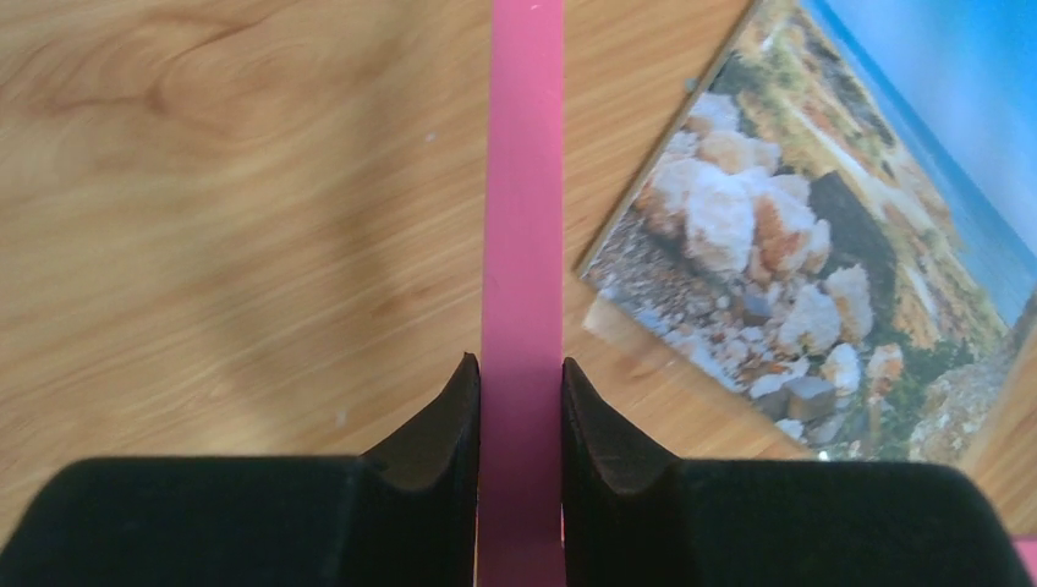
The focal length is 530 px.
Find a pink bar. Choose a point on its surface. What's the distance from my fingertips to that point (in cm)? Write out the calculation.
Where the fingertips would meet: pixel (525, 364), depth: about 14.9 cm
Pink bar: pixel (520, 465), depth: about 12.2 cm
Ahead = object depth - fingertip depth = 12.2 - 14.9 = -2.7 cm
Right of the fingertips: about -0.1 cm
Down from the fingertips: about 2.0 cm
Total distance = sqrt(ahead^2 + right^2 + down^2) = sqrt((-2.7)^2 + (-0.1)^2 + 2.0^2) = 3.4 cm
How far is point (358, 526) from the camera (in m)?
0.045
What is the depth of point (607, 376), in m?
0.263
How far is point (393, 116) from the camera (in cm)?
21.9
